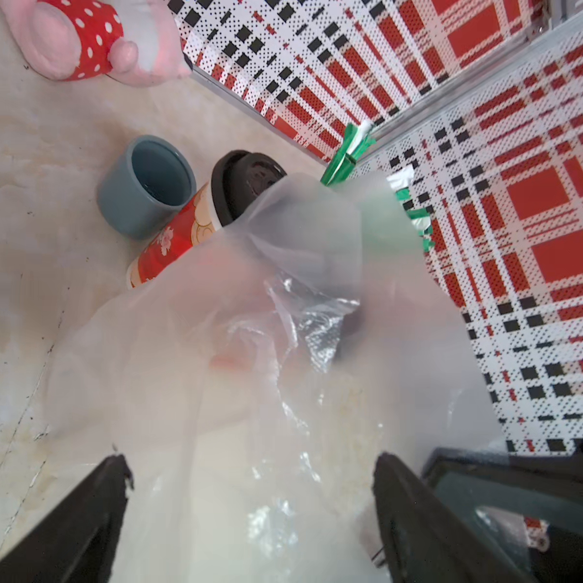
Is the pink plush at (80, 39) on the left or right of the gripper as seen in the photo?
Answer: left
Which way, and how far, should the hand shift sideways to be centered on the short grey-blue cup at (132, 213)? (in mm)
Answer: left by 111mm
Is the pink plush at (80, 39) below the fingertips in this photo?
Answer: no
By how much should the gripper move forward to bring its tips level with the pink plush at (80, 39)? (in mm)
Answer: approximately 302mm
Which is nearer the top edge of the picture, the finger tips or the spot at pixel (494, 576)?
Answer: the finger tips
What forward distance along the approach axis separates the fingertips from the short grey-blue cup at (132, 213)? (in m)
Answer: approximately 0.248m
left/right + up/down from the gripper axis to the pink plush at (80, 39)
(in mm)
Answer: left by 155mm and up by 143mm
